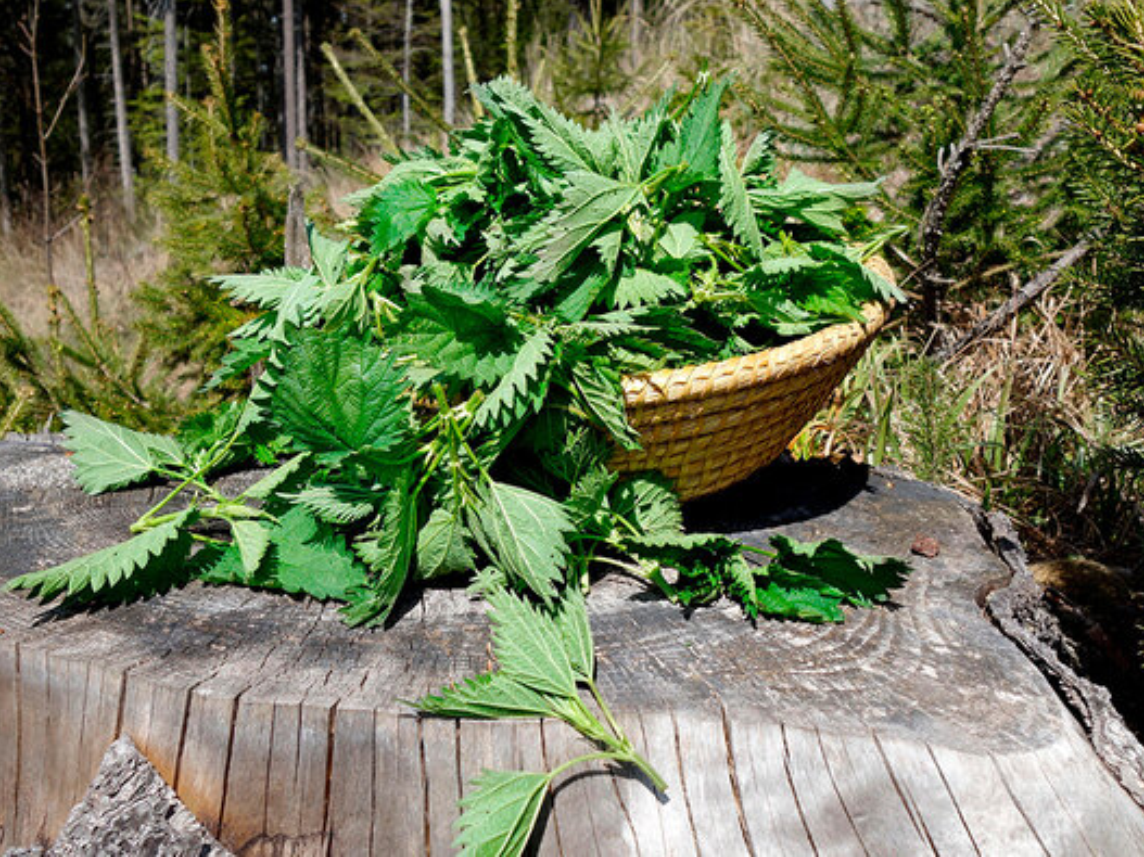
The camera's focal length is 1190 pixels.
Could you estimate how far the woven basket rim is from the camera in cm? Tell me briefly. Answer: Roughly 58.2 cm from the viewpoint.
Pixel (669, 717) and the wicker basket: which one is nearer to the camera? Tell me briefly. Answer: Pixel (669, 717) is nearer the lens.
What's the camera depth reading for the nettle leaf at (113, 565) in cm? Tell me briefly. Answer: Depth: 55.8 cm.
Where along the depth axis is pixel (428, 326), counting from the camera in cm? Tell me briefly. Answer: Approximately 56.2 cm.
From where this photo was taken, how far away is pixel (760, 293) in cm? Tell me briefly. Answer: The camera is 61.6 cm from pixel (760, 293).
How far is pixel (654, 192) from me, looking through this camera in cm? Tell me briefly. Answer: That's 62.3 cm.
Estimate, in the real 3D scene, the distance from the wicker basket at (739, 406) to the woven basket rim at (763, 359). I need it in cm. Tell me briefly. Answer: About 2.8 cm apart.
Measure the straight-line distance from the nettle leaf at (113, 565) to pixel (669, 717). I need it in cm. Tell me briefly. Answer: It's about 26.7 cm.
